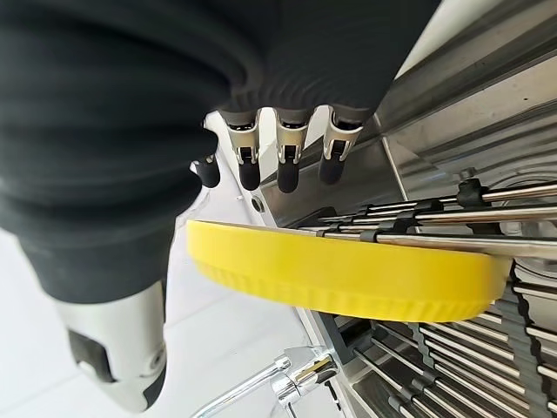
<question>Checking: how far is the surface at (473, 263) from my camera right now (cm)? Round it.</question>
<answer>14 centimeters</answer>
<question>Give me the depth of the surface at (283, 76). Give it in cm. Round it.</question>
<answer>7 centimeters</answer>
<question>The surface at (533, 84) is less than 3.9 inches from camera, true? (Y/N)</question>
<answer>N</answer>
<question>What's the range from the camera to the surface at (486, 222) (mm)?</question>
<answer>171 millimeters</answer>
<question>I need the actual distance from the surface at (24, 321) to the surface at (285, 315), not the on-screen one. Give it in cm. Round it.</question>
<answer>44 centimeters</answer>
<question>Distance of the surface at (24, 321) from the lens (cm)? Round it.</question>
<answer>43 centimeters</answer>
